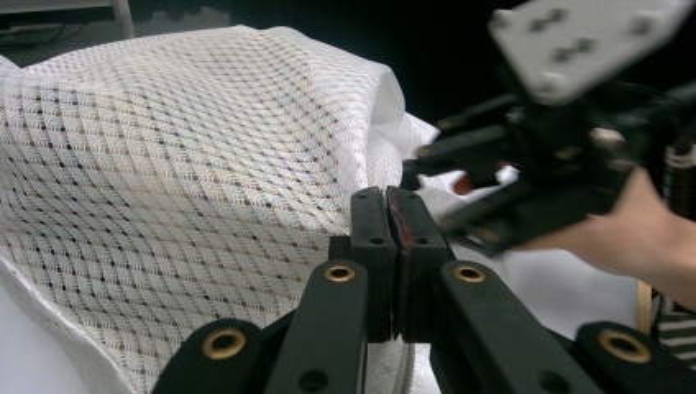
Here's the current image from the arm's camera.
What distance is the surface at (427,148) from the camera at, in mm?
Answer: Roughly 211 millimeters from the viewpoint.
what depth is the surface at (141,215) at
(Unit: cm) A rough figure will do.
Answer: Estimated at 14 centimeters.
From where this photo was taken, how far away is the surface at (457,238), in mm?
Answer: Depth: 175 millimeters.
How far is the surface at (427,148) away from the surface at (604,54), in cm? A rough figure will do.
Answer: Around 10 centimeters.
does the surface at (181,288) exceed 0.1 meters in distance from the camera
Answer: Yes.
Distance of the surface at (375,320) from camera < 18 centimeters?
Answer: Yes.
